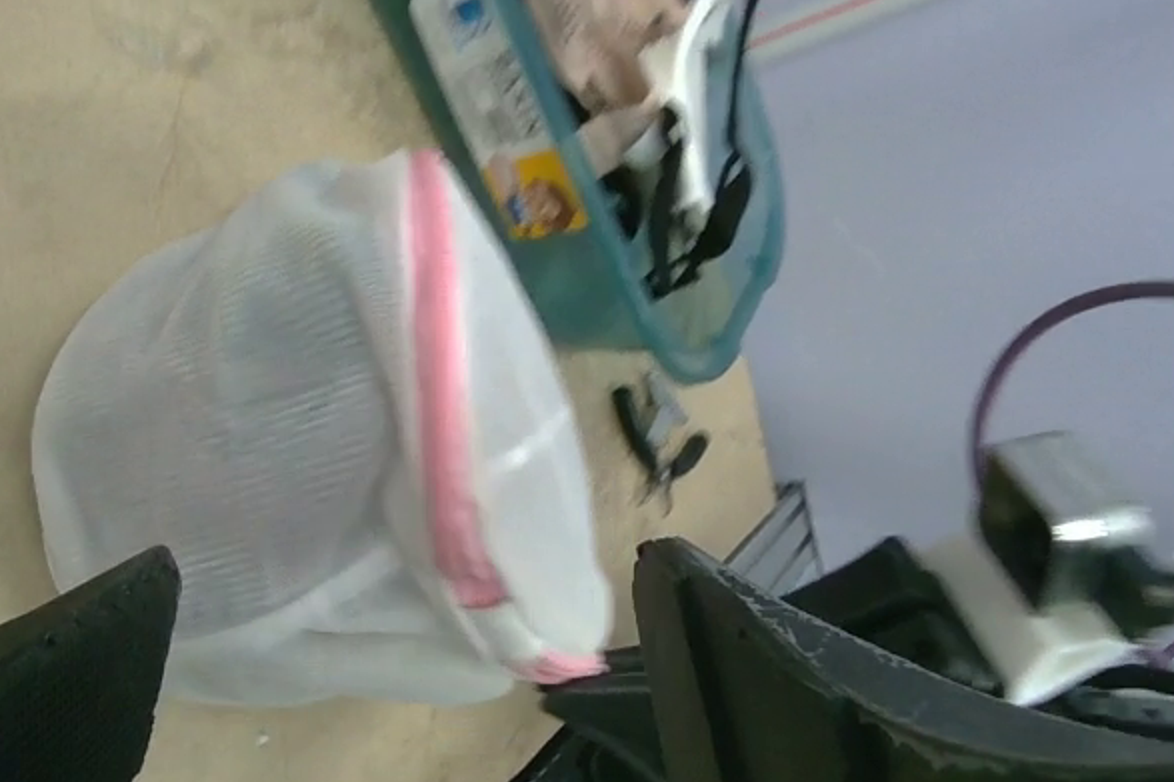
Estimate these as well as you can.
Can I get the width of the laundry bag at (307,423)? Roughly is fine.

About 6 inches.

